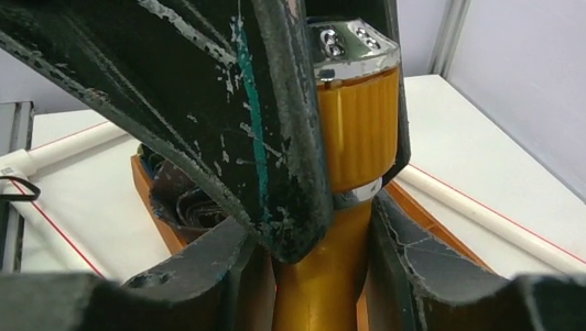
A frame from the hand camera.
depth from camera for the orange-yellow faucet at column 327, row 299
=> 4in.
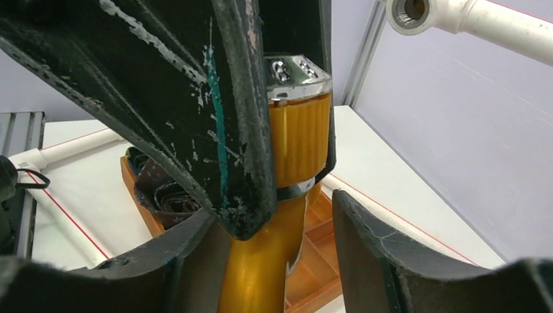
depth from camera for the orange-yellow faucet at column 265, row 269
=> 4in.
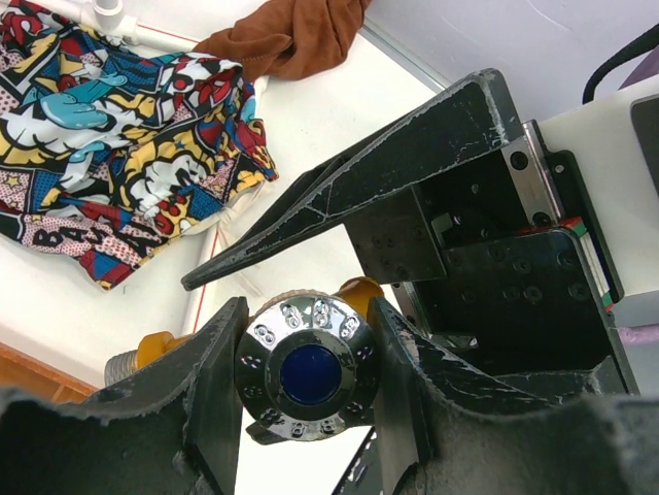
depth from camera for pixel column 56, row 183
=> 18in.
